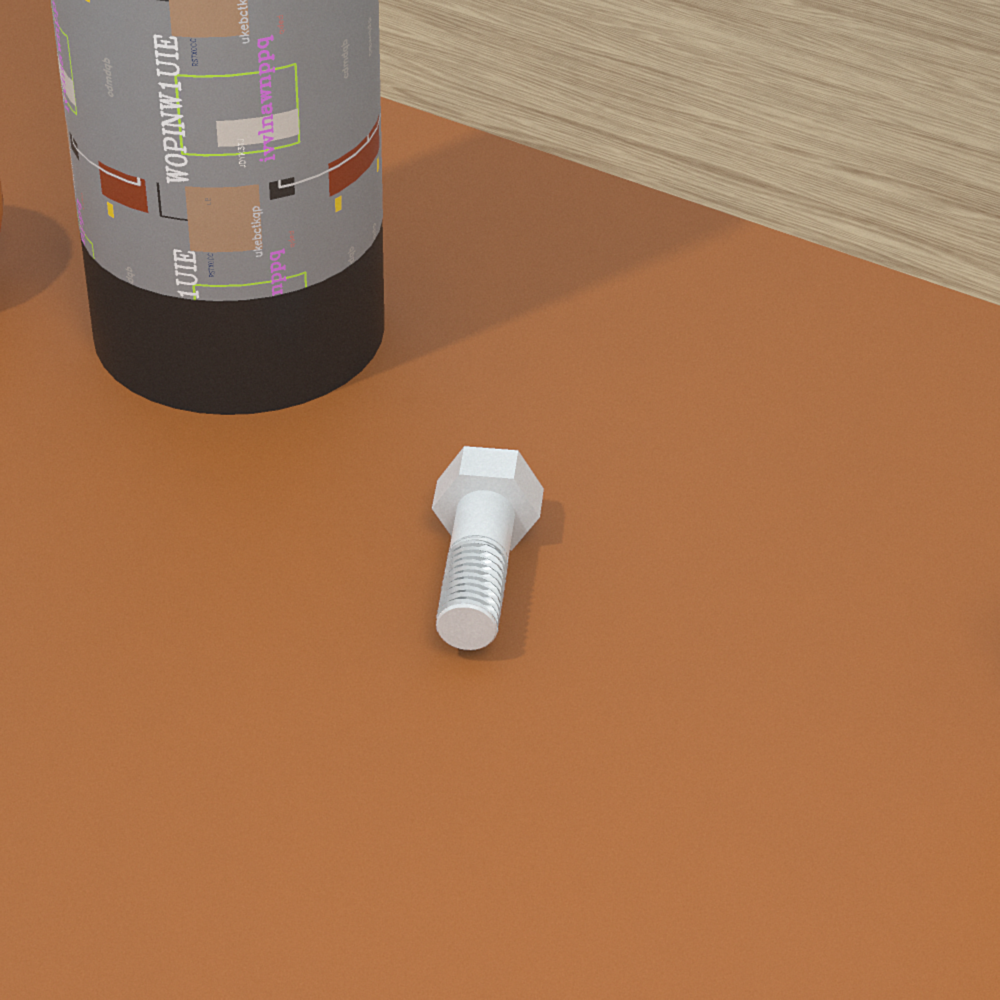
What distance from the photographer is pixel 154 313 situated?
0.62 m

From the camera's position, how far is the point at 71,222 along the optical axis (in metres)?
0.71

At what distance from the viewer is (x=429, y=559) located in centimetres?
59.1

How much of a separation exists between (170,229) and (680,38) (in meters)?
1.82

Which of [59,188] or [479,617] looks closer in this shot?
[479,617]

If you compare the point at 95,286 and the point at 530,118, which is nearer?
the point at 95,286

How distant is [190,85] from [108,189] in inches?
1.86

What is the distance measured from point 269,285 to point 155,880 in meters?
0.18

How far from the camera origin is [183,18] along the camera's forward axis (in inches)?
21.92

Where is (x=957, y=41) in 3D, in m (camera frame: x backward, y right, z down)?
(-2.351, 0.486, -0.487)

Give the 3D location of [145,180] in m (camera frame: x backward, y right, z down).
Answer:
(-0.591, -0.095, -0.085)

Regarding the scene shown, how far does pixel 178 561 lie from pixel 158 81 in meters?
0.13

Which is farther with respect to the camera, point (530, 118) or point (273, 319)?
point (530, 118)

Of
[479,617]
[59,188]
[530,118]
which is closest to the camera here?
[479,617]

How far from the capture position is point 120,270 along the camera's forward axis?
2.025 feet

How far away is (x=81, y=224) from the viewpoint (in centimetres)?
62.8

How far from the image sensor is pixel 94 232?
61.9 centimetres

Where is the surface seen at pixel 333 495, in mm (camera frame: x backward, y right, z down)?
(-611, -46, -1)

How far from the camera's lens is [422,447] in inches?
24.72

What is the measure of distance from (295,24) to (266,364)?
0.344 ft

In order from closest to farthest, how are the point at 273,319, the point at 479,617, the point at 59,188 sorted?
the point at 479,617, the point at 273,319, the point at 59,188

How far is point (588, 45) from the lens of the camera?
2330mm

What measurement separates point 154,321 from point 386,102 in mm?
187
